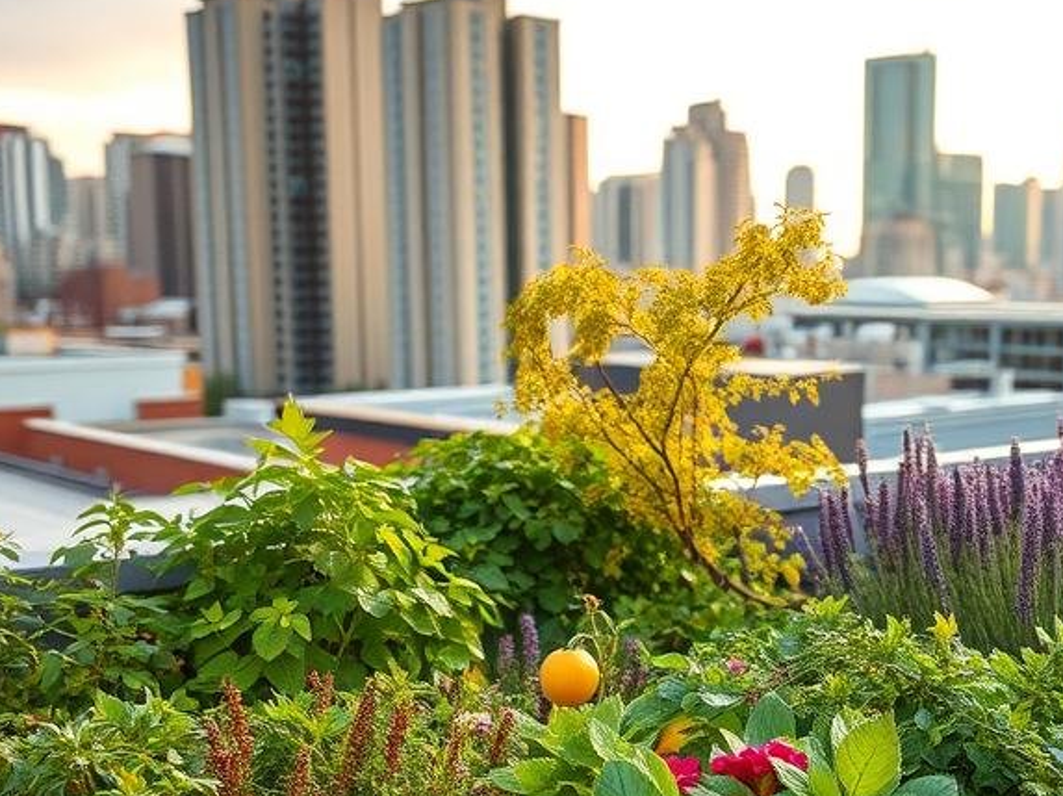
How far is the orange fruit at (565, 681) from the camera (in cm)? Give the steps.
Edge pixels: (537, 677), (601, 677)
Actual size ≈ 8.3 cm
Size in the image = 601 - 537 = 64 px
Focal length ≈ 1450 px
Depth = focal length × actual size / size in the image = 1450 × 8.3 / 64 = 188.0 cm
